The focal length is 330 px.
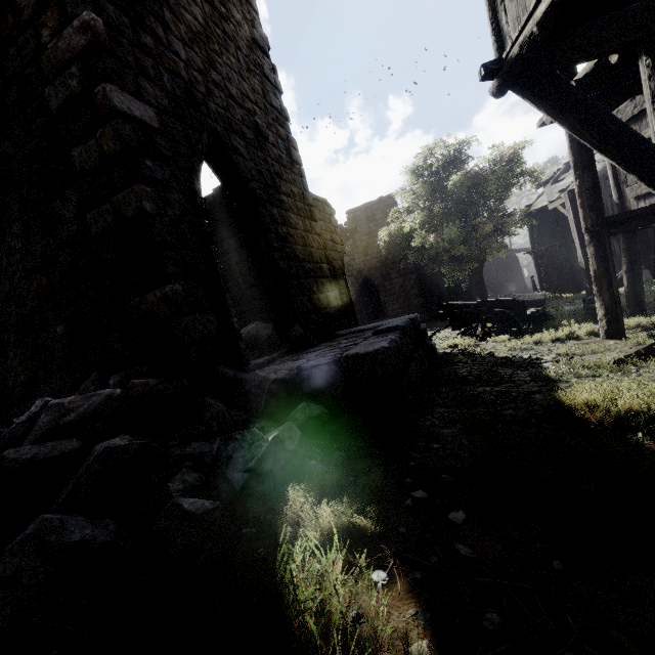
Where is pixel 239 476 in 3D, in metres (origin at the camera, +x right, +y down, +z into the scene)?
(-0.63, 1.08, 2.37)

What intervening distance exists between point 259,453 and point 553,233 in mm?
27597

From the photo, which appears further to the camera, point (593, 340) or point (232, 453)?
point (593, 340)

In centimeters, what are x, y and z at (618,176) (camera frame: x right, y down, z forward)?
(825, -428, 928)

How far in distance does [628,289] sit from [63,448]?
13246mm

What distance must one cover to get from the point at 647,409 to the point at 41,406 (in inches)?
247

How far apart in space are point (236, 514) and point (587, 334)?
9.51 meters

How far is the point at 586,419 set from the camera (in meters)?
3.02

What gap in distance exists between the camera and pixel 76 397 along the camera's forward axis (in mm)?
2822

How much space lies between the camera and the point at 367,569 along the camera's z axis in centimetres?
168

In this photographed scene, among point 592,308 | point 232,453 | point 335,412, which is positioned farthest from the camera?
point 592,308

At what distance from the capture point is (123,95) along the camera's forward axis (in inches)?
161

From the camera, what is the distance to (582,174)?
23.4 feet

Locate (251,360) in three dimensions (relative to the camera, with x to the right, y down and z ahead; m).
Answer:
(-1.36, 0.59, 5.83)

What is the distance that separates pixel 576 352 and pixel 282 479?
690 cm

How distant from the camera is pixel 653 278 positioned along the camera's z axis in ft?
61.0

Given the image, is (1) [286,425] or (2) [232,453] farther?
(1) [286,425]

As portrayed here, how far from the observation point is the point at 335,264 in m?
13.7

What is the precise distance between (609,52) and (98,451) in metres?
6.90

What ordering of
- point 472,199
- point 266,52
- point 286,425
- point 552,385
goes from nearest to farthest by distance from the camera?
point 286,425 → point 552,385 → point 266,52 → point 472,199

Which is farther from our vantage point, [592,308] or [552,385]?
[592,308]

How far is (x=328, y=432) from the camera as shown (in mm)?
3855

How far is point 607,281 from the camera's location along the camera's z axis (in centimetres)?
735
